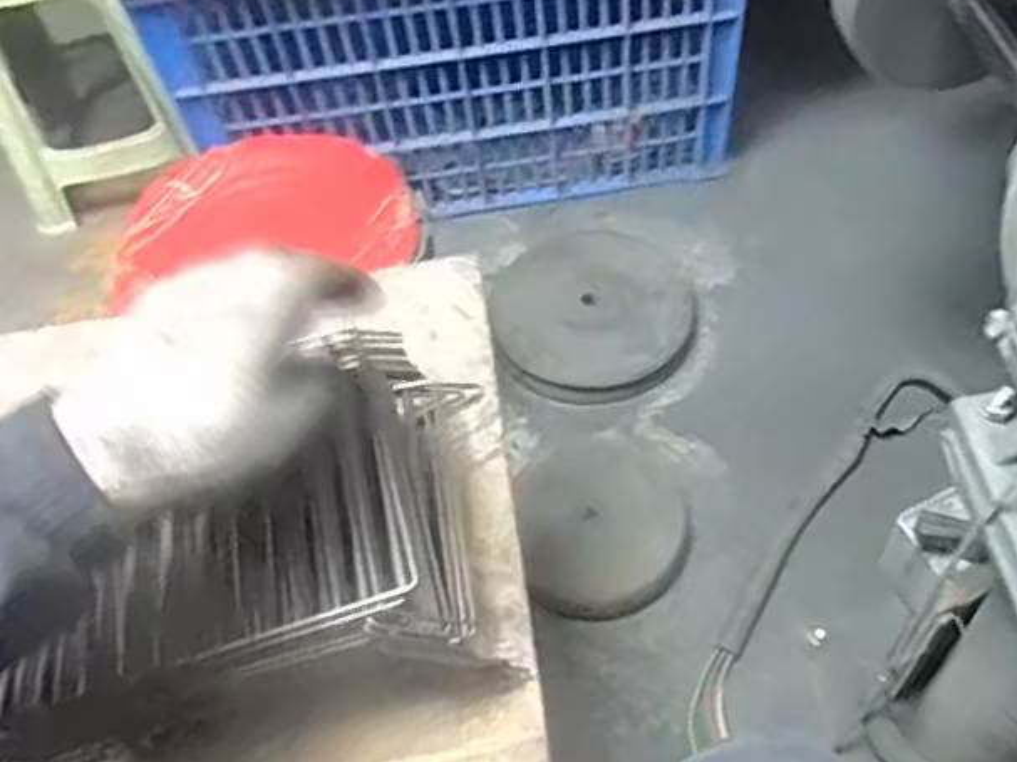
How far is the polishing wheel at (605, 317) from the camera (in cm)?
133.5
